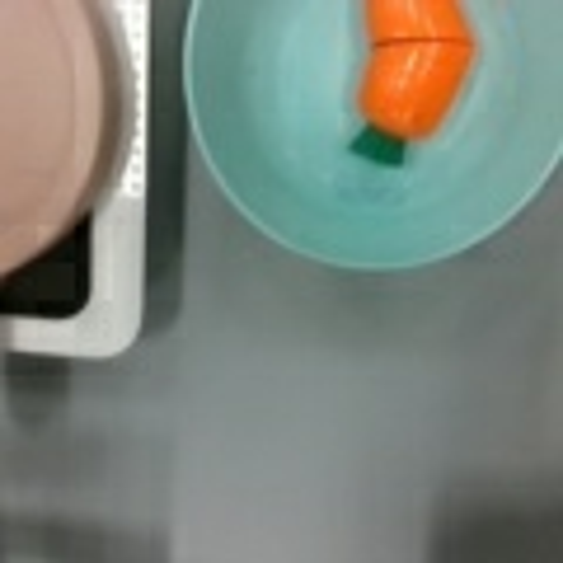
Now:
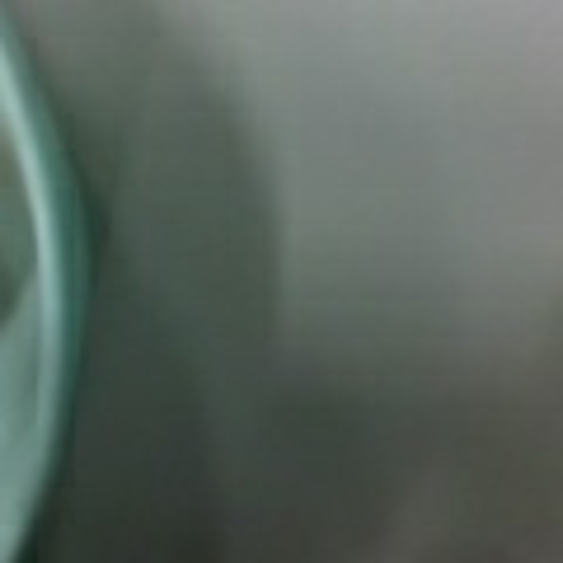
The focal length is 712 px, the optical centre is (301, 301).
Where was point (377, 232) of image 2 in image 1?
out of view
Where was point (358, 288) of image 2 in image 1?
out of view
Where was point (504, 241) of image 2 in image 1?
out of view
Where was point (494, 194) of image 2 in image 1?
out of view
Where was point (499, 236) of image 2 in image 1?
out of view
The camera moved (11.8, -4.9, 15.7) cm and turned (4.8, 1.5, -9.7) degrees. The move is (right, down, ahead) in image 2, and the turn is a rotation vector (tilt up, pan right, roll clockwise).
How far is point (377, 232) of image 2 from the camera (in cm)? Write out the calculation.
Match in image 1: out of view, so can't triangulate
Depth ≈ 12.1 cm
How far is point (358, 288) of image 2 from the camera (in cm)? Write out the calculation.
Match in image 1: out of view, so can't triangulate
Depth ≈ 12.3 cm
